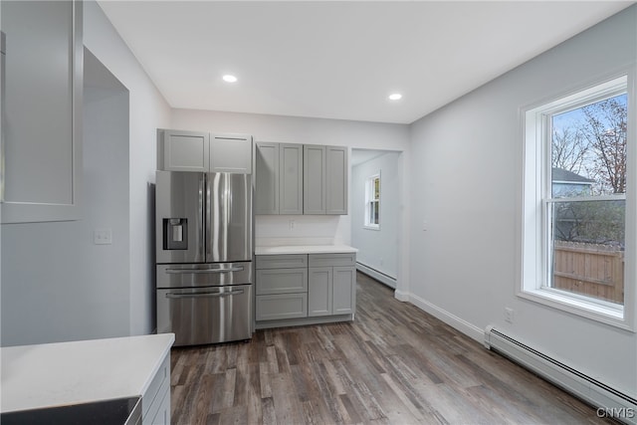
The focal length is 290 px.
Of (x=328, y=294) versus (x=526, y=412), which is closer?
(x=526, y=412)

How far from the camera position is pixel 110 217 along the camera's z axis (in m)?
2.26

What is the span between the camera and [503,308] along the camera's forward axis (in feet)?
8.85

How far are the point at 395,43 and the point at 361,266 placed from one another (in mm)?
4769

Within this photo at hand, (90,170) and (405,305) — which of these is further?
(405,305)

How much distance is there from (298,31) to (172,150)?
6.15 ft

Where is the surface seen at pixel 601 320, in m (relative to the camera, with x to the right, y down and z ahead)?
(1.91, 0.73, 1.92)

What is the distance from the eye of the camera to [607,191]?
2043 millimetres

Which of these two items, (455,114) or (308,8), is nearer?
(308,8)

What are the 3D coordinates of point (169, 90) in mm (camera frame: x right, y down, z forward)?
(-1602, -1318, 3070)

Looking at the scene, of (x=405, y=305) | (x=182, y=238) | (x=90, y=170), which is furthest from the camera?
(x=405, y=305)

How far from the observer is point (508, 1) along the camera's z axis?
68.8 inches

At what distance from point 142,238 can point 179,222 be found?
336mm

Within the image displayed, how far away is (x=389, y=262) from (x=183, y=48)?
425cm

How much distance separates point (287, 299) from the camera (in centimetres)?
328

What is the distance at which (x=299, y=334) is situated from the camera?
314 centimetres

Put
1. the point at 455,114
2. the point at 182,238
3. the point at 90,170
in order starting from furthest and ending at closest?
the point at 455,114 > the point at 182,238 > the point at 90,170

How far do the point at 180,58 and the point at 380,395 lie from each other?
313 cm

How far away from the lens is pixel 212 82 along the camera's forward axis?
2.87 meters

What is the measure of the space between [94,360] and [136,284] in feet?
5.63

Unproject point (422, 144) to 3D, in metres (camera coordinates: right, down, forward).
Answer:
(1.46, -0.95, 3.99)

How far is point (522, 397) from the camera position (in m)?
2.05

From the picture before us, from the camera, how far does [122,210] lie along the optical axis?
2277 millimetres
